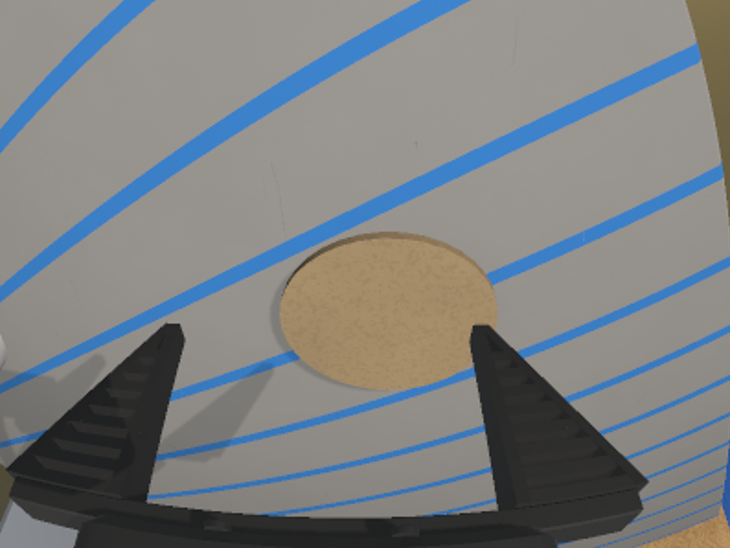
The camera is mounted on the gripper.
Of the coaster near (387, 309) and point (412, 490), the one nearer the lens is the coaster near (387, 309).
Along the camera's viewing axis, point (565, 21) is 13 cm out.
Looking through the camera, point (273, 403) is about 26 cm away.
